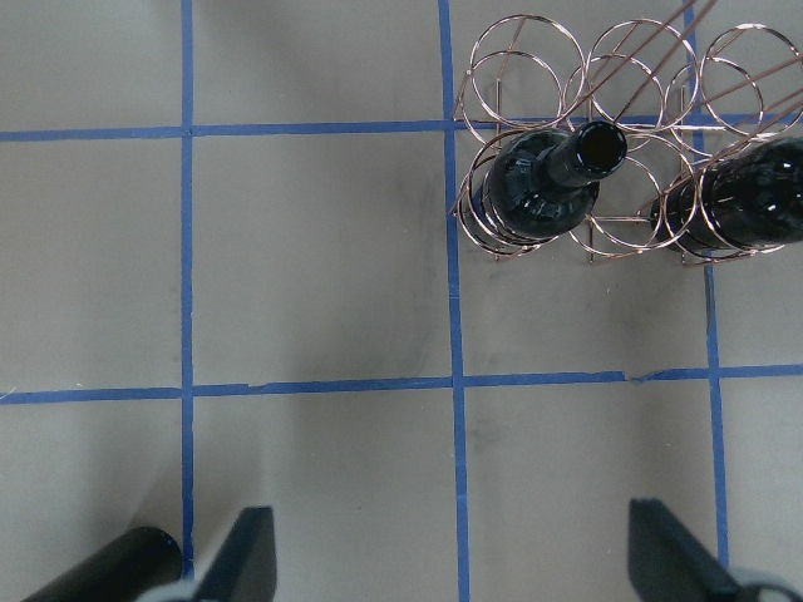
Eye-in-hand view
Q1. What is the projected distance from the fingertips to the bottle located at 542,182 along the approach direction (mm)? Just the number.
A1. 199

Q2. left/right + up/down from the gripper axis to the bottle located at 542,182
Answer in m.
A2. 0.070 to the right; 0.112 up

